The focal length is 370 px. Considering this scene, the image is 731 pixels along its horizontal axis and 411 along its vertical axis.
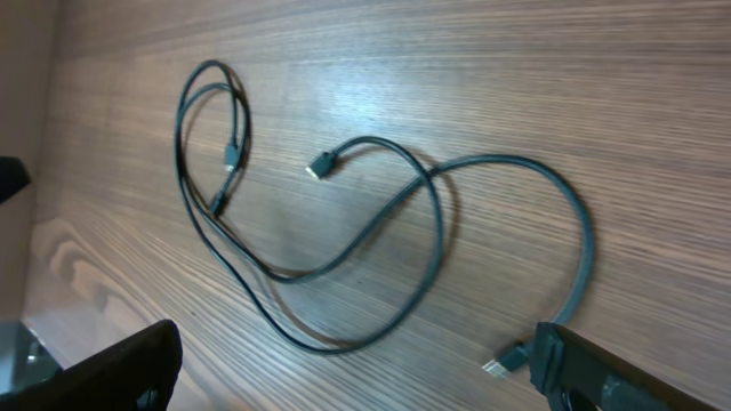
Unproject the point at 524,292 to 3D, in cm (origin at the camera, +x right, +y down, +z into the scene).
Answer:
(10.3, 5.6, 23.3)

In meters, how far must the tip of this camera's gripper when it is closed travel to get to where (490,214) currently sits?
0.176

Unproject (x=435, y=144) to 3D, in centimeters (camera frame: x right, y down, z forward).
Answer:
(5.4, -4.4, 26.9)

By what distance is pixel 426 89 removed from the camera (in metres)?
0.273

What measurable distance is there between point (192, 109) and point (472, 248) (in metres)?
0.359

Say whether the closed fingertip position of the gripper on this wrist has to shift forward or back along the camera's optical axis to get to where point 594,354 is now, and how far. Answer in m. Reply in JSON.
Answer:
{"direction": "back", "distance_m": 0.021}

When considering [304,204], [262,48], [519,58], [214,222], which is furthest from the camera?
[214,222]

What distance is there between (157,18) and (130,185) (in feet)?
0.742

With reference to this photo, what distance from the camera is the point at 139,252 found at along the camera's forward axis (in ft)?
1.603

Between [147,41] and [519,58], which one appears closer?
[519,58]

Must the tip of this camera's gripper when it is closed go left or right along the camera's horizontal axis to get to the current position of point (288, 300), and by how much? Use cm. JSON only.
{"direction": "left", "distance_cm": 6.8}

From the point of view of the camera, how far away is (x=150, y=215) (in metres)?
0.477

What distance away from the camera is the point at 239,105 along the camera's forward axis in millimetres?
389

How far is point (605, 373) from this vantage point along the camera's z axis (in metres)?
0.069

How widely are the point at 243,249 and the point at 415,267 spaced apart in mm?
187

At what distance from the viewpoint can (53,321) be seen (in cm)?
64.3

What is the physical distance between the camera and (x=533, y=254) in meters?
0.231

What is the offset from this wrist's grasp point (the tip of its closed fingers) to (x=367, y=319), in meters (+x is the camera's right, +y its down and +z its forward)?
(0.005, 0.056, 0.200)

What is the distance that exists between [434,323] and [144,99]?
1.551 feet

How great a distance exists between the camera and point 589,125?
0.711ft

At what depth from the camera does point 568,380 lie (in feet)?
0.265

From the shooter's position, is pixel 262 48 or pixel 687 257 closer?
pixel 687 257

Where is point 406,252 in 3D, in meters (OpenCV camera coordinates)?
(0.033, 0.036, 0.279)

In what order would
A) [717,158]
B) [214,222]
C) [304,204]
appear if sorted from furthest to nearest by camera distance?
[214,222] > [304,204] > [717,158]

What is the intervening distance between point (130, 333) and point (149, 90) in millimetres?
329

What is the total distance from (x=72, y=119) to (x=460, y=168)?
67.9 centimetres
